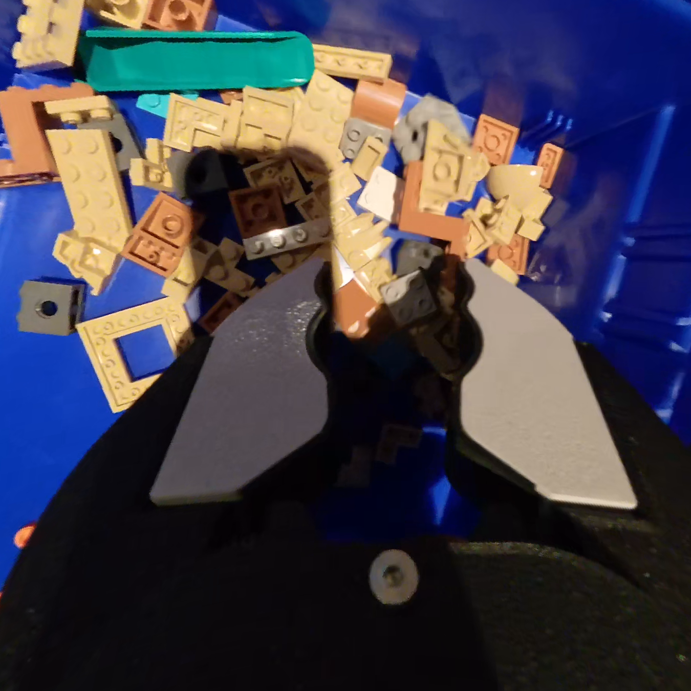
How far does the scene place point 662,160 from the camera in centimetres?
10.3

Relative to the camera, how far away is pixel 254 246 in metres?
0.141

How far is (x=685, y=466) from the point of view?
0.064 meters

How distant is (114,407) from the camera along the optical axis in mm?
154

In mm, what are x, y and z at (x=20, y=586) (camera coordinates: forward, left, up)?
(61, 40, -29)

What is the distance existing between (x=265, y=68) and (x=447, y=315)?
10.4cm

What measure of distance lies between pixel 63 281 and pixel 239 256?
57 millimetres

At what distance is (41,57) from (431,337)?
0.145 metres

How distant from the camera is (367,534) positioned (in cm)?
17.9

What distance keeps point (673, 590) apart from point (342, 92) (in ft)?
0.491

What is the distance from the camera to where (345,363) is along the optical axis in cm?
15.9

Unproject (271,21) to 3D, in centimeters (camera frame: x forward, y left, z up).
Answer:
(12.5, 2.4, 10.7)

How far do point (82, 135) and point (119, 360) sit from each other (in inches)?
2.79

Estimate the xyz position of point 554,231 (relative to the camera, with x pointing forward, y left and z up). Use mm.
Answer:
(141, -78, 43)

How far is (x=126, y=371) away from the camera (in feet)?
0.500

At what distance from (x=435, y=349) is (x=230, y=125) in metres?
0.104

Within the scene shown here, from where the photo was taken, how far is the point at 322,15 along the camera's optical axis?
4.51 inches

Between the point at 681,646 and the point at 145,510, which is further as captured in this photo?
the point at 145,510

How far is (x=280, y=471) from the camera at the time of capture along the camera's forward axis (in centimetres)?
7.1
